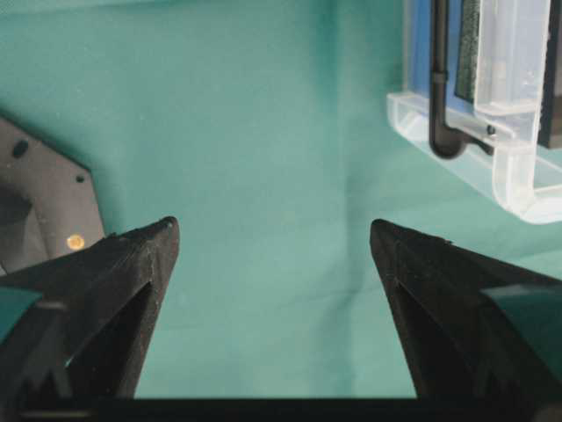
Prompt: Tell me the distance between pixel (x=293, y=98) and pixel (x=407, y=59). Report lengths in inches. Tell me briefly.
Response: The direct distance between pixel (x=293, y=98) and pixel (x=407, y=59) works out to 3.5in.

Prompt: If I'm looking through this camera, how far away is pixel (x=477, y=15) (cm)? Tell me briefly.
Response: The z-distance from the camera to pixel (x=477, y=15) is 30.1cm.

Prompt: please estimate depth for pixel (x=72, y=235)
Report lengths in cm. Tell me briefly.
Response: Along the camera's viewing axis, pixel (x=72, y=235) is 38.9cm out.

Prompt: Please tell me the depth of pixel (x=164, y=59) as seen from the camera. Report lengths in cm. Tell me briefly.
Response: Along the camera's viewing axis, pixel (x=164, y=59) is 37.7cm out.

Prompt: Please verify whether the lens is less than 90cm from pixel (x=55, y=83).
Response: yes

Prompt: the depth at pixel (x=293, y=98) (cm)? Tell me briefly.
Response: The range from the camera to pixel (x=293, y=98) is 40.5cm.

